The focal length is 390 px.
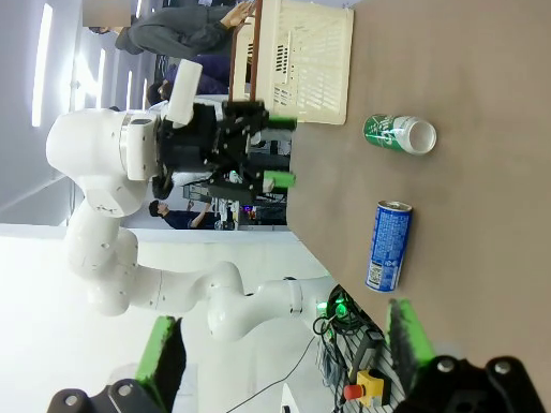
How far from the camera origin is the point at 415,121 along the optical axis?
477 mm

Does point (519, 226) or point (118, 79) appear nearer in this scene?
point (519, 226)

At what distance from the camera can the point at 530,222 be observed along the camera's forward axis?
33.1cm

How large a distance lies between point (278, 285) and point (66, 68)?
11.653ft

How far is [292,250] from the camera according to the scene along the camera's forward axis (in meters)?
2.108

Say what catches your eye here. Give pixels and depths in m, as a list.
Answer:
- green can (398, 131): 0.498 m
- blue can (389, 245): 0.544 m
- basket (296, 60): 0.729 m

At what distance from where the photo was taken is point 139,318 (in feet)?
6.447

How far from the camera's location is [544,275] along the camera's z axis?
30.9cm

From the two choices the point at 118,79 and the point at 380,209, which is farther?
the point at 118,79

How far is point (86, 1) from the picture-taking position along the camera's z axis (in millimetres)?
1498

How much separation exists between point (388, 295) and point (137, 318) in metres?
1.713

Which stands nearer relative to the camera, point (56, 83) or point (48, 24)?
point (48, 24)

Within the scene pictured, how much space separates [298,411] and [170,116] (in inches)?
42.28

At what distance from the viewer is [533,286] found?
1.057 feet

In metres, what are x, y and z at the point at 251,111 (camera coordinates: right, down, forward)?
(-0.033, -0.128, 0.507)

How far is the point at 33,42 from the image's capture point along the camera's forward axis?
2533mm

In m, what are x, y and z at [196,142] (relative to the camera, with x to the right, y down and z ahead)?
(-0.097, -0.079, 0.461)

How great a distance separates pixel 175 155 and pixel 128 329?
5.950 ft
